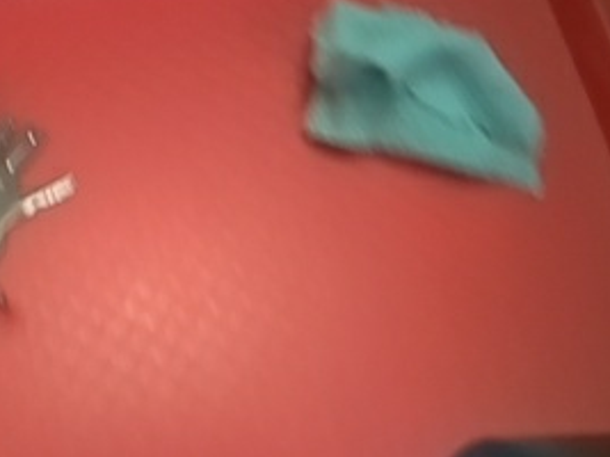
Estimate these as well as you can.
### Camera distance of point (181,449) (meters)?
0.238 meters

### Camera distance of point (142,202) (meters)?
0.260 meters

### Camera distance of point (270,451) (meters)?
0.243 meters

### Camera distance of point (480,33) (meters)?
0.304 meters

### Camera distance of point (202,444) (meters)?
0.240 meters

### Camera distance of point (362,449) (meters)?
0.250 meters

